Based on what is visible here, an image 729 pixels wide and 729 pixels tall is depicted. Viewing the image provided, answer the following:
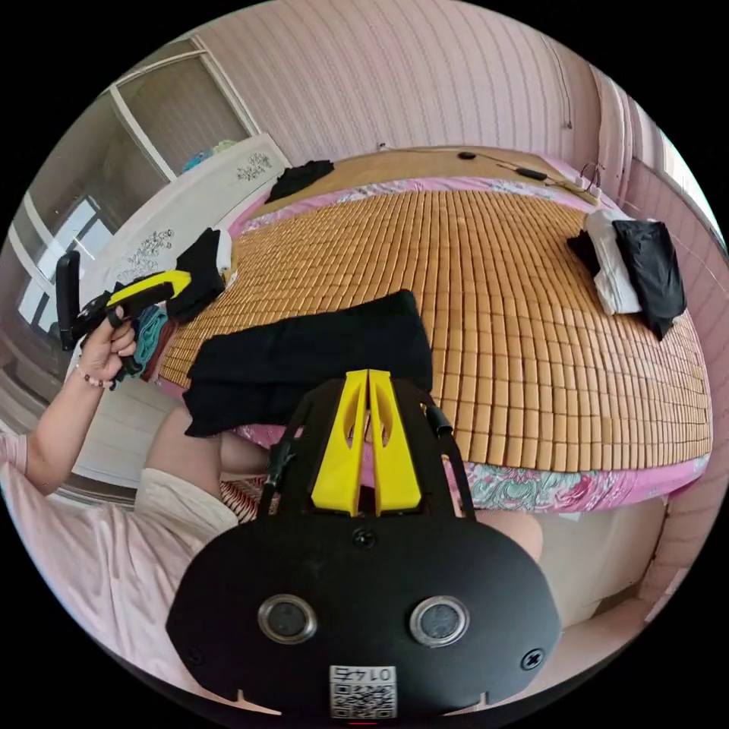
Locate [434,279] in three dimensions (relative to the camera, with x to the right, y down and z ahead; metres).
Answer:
(0.148, -0.200, 0.425)

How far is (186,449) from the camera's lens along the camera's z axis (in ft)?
1.313

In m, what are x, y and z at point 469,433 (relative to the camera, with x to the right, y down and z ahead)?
(0.152, 0.091, 0.285)

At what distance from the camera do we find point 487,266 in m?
0.401

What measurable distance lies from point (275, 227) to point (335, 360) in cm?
94.3

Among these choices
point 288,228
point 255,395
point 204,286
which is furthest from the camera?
point 288,228

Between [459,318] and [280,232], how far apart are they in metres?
0.877

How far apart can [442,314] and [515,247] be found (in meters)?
0.310

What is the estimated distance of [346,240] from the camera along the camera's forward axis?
1.955 ft

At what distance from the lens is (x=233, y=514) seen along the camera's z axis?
33.3 centimetres

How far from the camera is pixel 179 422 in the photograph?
1.490ft

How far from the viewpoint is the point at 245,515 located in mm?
336

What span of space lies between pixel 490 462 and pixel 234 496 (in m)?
0.514

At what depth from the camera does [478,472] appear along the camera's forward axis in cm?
26.3

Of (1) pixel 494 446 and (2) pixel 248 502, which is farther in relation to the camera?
(2) pixel 248 502

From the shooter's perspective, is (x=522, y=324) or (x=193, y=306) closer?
(x=522, y=324)

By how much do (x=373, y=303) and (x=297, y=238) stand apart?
573mm

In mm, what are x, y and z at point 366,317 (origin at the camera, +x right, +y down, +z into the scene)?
(0, -101, 383)

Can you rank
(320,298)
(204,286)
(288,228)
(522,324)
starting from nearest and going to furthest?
(522,324), (320,298), (204,286), (288,228)

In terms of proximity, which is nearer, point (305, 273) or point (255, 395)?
point (255, 395)

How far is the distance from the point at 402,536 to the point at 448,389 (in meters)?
0.302

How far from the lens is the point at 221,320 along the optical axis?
61.3 cm

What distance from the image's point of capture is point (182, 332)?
0.709m
